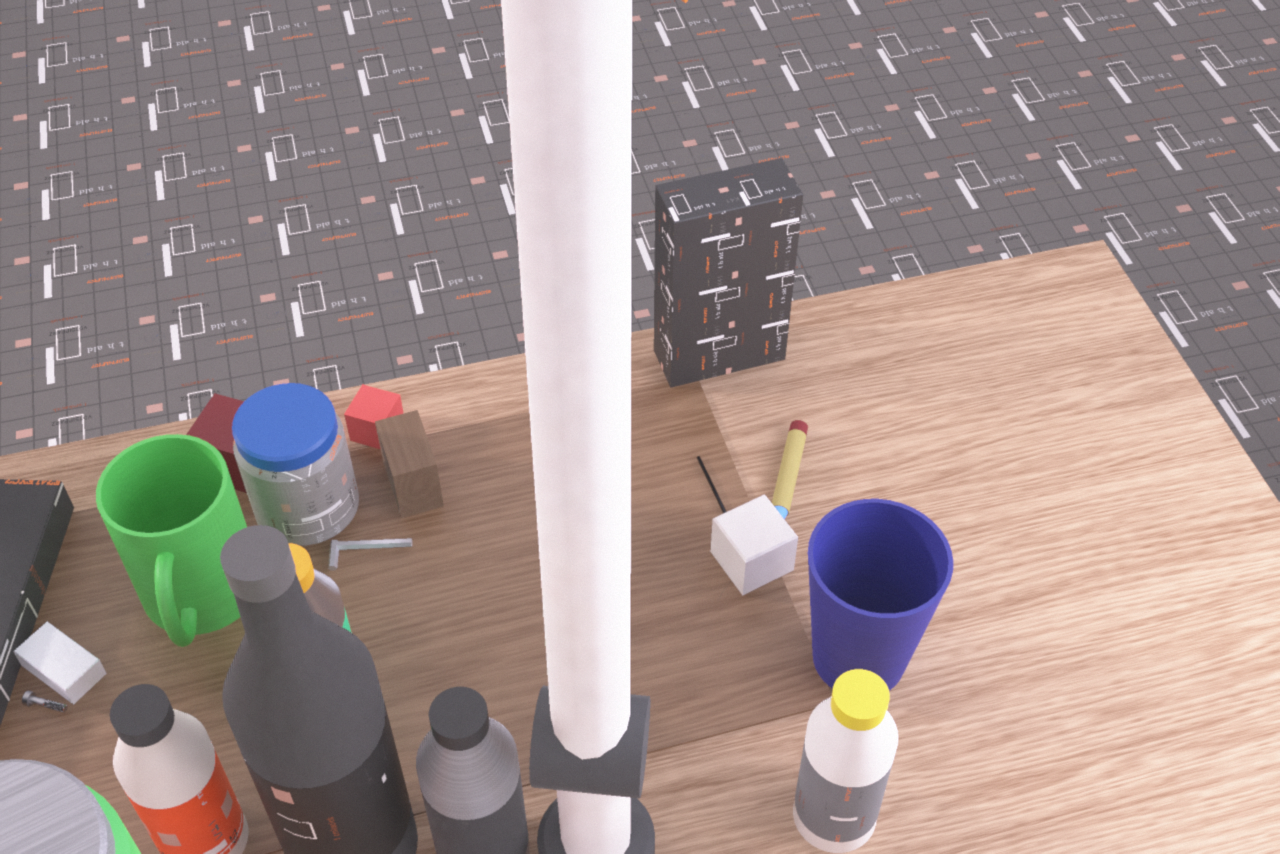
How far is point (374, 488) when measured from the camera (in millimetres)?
1071

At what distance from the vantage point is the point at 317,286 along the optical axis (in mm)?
2322

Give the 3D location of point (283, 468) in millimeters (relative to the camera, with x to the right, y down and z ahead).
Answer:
(-228, 27, 972)

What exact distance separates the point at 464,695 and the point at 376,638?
0.747 ft

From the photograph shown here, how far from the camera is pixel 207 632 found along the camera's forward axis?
995 mm

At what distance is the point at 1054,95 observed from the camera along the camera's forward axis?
103.05 inches

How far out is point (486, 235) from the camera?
2.394 m

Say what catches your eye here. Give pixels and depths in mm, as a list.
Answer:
- mug (183,555): 930 mm
- bottle (471,779): 789 mm

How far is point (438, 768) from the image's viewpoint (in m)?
0.789

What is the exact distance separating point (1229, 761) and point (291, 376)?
5.120 ft

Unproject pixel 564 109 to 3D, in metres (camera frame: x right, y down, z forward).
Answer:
(-0.024, -0.099, 0.474)

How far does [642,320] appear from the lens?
2.276 meters

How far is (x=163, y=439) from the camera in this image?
0.959 meters

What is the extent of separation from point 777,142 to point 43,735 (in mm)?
1826

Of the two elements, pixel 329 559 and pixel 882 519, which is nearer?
pixel 882 519

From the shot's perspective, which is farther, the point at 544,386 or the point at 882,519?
the point at 882,519

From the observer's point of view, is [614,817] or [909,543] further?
[909,543]

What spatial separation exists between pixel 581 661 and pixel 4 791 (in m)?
0.254
